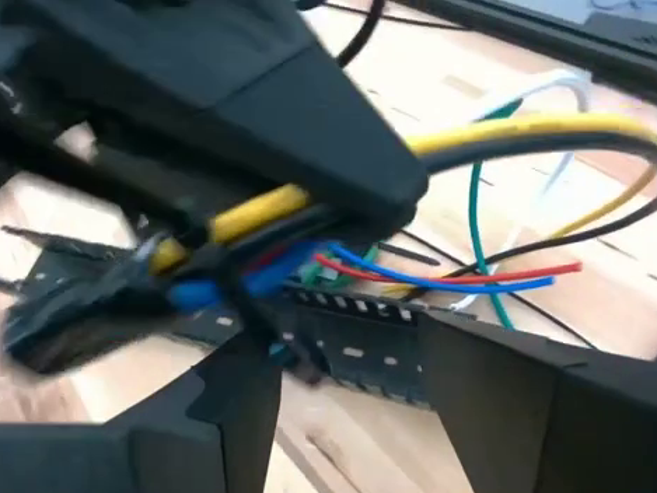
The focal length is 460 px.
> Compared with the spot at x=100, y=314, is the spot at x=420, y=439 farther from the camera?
Yes.
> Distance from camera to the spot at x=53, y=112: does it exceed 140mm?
No.
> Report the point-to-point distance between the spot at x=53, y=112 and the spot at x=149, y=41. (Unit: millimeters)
Around 43mm, point to point.
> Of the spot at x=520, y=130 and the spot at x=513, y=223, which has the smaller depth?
Pretty sure it's the spot at x=520, y=130.
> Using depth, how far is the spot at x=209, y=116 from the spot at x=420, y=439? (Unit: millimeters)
I'd say 246mm.
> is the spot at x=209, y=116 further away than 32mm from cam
Yes.
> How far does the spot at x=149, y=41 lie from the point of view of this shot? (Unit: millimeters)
80mm.
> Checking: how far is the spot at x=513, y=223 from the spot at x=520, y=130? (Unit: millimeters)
I get 239mm.
